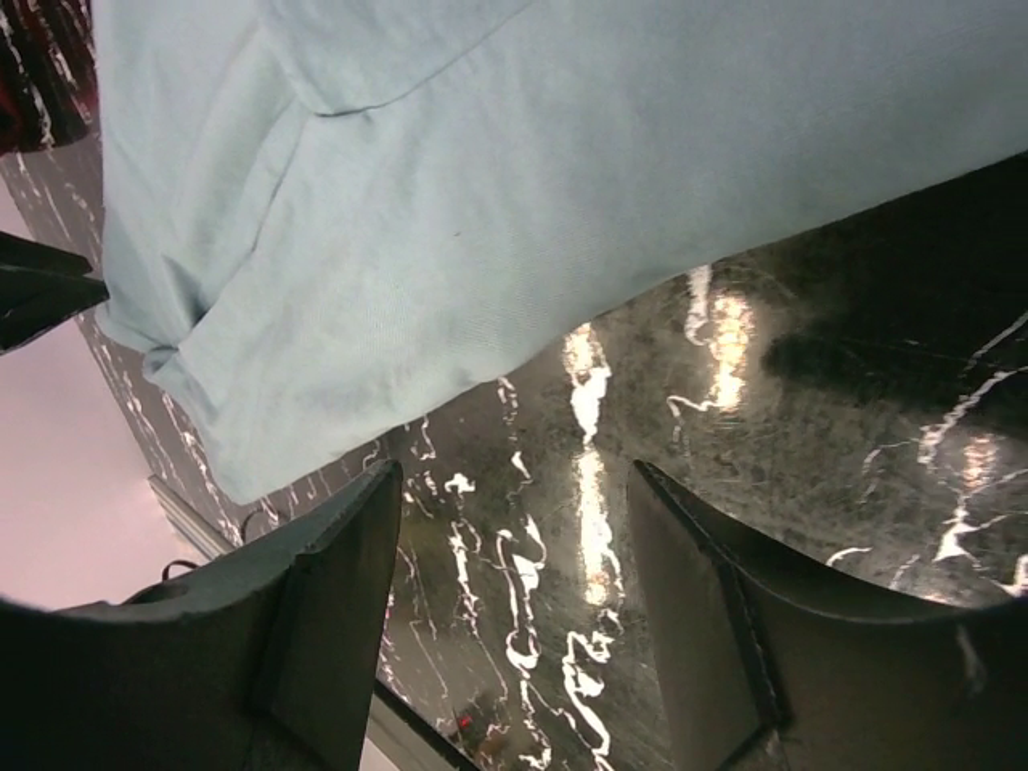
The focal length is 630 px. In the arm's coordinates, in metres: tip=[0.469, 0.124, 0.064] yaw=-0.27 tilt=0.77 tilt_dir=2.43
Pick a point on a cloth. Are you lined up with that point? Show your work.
Cloth: at (373, 199)
Spot straight below the gripper: (637, 382)
Offset right in the picture ≈ -0.105 m
Offset up in the picture ≈ 0.036 m
Picture right, in the arm's axes = (cos(yaw), sin(yaw)) = (cos(-0.27), sin(-0.27)) = (0.964, -0.267)
Picture up, in the arm's axes = (-sin(yaw), cos(yaw)) = (0.267, 0.964)
Move = offset right × picture right + offset up × picture up = -0.105 × (0.964, -0.267) + 0.036 × (0.267, 0.964) = (-0.092, 0.063) m
Target = tip + move = (0.469, 0.124) + (-0.092, 0.063) = (0.377, 0.187) m
Distance to move = √((-0.092)² + 0.063²) = 0.112 m
Lined up (within 0.02 m)? 0.112 ≥ 0.02, so no
